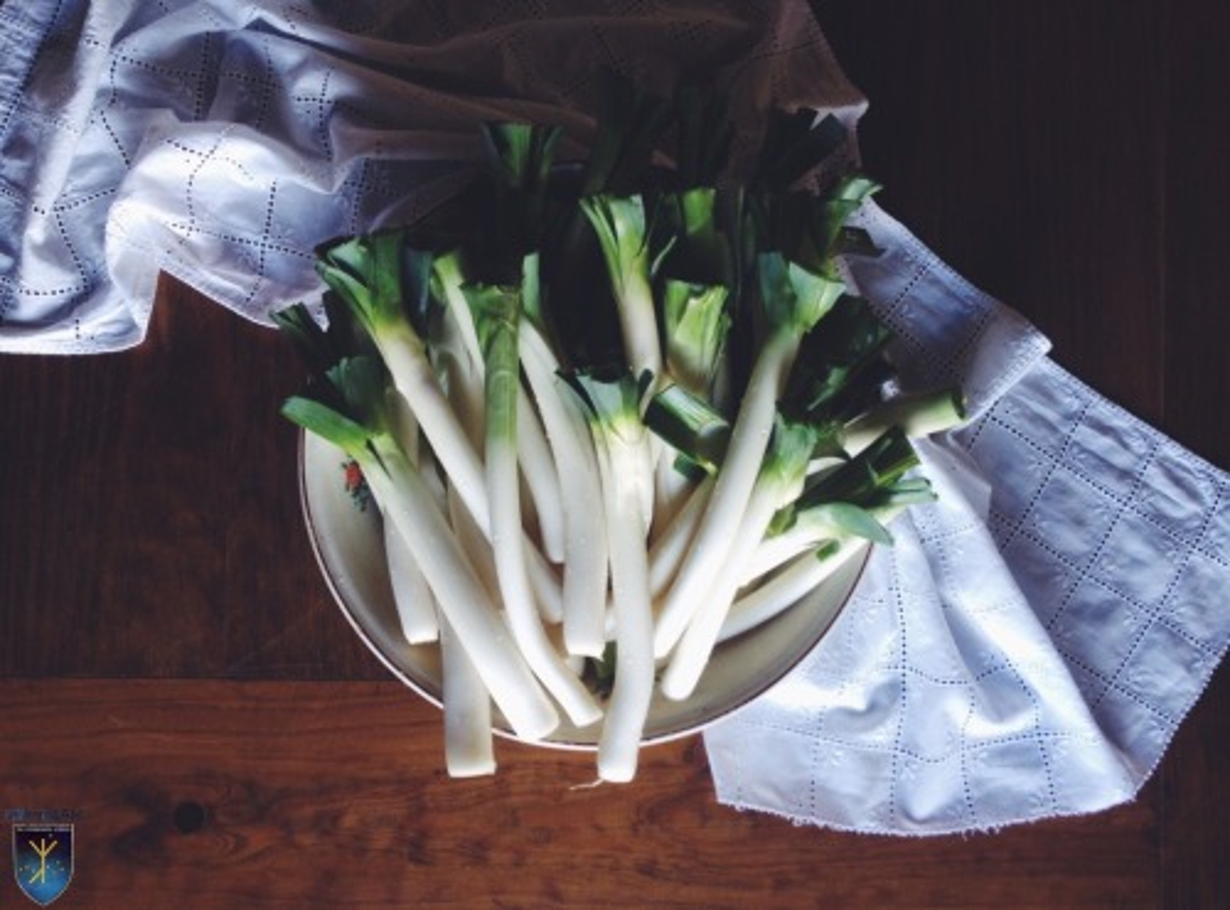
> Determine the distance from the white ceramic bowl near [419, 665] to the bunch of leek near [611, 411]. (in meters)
0.2
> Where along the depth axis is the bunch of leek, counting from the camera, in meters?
1.2
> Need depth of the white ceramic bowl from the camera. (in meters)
1.3
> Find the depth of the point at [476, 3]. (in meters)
1.4
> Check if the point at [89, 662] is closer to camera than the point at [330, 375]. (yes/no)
no
